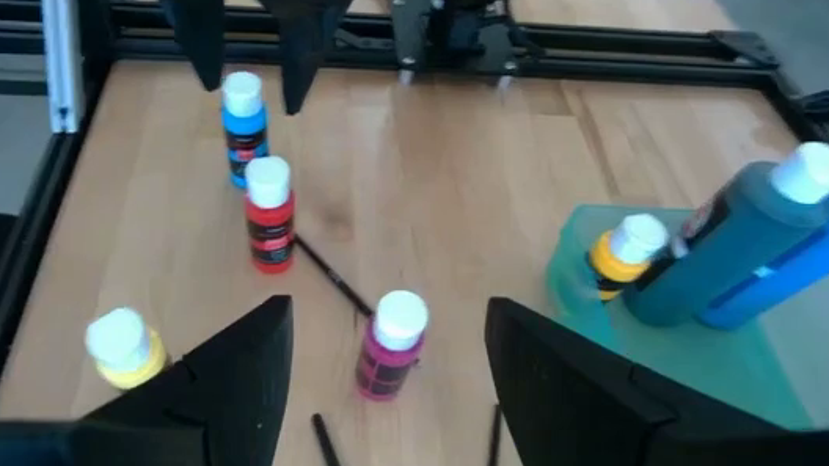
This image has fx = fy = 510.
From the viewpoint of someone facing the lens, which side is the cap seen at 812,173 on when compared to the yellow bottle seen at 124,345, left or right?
Left
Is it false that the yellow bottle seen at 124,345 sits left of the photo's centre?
No
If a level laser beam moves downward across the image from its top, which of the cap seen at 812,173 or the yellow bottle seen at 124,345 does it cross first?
The cap
